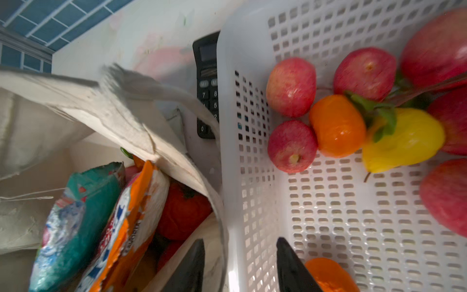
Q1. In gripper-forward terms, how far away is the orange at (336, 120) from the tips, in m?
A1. 0.089m.

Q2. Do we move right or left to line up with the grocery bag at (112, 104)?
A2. Left.

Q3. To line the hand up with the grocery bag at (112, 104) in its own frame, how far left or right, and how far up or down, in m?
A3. 0.070m to the left, 0.068m up.

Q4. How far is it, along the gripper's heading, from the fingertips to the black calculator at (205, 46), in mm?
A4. 236mm.

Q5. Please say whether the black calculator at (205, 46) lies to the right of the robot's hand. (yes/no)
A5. No.

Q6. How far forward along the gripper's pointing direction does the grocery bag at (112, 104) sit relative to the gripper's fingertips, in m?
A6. 0.034m.

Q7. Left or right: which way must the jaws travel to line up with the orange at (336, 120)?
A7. Right.

